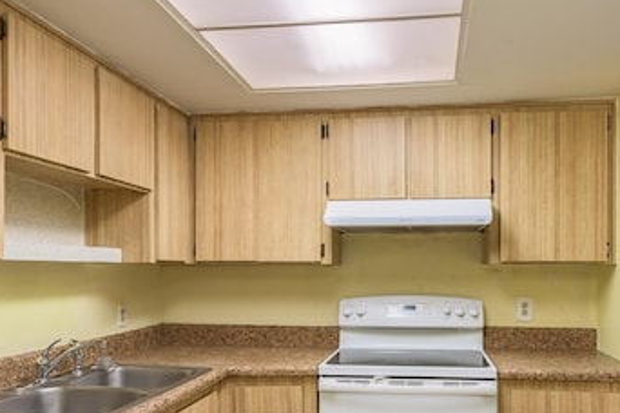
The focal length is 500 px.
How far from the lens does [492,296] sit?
100 inches

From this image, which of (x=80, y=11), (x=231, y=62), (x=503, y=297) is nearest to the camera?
(x=80, y=11)

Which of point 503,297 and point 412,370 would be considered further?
point 503,297

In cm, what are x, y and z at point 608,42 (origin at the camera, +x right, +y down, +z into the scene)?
(108, -59, 178)

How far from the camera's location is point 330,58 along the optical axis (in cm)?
207

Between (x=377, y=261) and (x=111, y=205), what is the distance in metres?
1.34

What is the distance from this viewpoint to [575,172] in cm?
230

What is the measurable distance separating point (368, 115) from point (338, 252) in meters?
0.73

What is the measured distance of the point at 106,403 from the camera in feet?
6.30

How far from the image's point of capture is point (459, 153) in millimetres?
2438

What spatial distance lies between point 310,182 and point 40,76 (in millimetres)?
1220

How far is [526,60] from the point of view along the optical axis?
1950 mm

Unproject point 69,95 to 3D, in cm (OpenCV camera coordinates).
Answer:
(-80, -36, 188)

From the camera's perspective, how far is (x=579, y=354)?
91.2 inches

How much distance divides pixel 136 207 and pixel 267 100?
0.79 meters

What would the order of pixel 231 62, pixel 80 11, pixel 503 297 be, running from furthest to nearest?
pixel 503 297 > pixel 231 62 > pixel 80 11

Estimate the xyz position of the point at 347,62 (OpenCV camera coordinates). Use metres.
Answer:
(0.16, -0.57, 2.10)

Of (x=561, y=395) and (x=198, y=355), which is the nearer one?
(x=561, y=395)

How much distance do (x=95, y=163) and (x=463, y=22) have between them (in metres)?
1.40

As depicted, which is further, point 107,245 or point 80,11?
point 107,245

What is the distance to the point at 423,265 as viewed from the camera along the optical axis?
8.73ft

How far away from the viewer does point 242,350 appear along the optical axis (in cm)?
268

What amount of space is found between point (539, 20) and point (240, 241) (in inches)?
66.0
